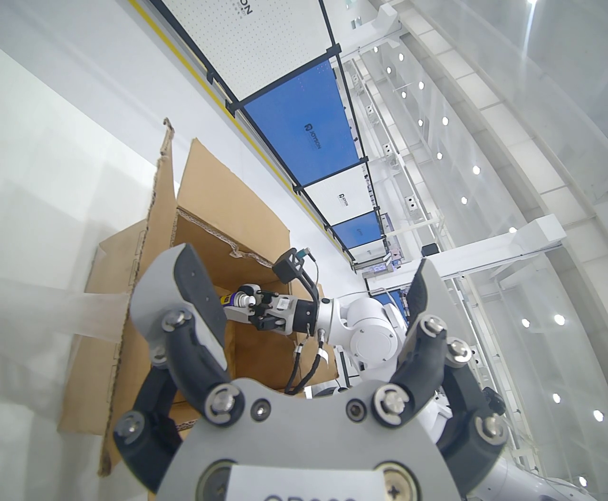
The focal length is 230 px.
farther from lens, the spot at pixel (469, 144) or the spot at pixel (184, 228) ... the spot at pixel (469, 144)
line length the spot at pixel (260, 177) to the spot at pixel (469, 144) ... 7.88 m
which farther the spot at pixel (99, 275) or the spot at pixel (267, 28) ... the spot at pixel (267, 28)
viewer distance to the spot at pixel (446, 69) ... 6.85 m
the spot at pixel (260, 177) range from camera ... 2.44 m
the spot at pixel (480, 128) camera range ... 6.74 m
